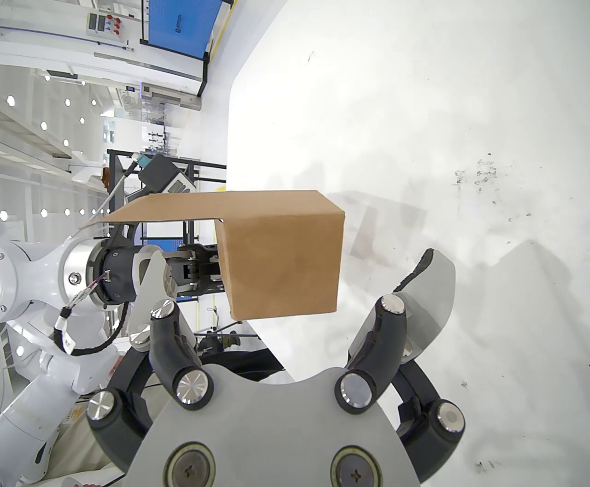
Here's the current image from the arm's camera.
Of the point at <395, 346> and the point at <348, 312>, the more remote from the camera is the point at <348, 312>.
In this photo, of the point at <495, 107> and the point at <422, 390>, the more distant one is the point at <495, 107>.
The distance separating the point at <422, 390> and the point at <122, 387> is roughly 10 cm.
Measured from the camera, the point at <166, 353> is 7 cm away.
